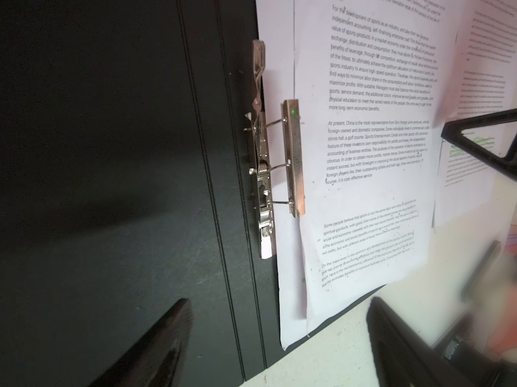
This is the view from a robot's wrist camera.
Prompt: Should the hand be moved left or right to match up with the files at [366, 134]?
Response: Right

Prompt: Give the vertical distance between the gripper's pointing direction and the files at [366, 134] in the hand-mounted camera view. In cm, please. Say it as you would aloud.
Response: Up: four centimetres

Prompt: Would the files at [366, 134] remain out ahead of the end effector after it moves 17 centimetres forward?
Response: No

